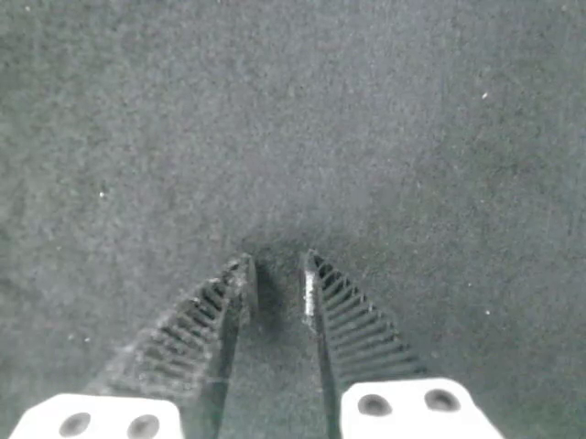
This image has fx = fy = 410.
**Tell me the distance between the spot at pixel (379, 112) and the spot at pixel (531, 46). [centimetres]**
About 5.2 cm.

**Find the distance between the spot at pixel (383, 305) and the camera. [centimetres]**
About 13.1 cm.

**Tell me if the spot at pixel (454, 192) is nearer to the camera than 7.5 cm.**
No.

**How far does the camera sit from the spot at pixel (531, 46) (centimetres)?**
About 12.9 cm.

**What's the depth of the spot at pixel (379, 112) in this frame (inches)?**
About 5.0 in.

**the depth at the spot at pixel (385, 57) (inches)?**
About 4.9 in.

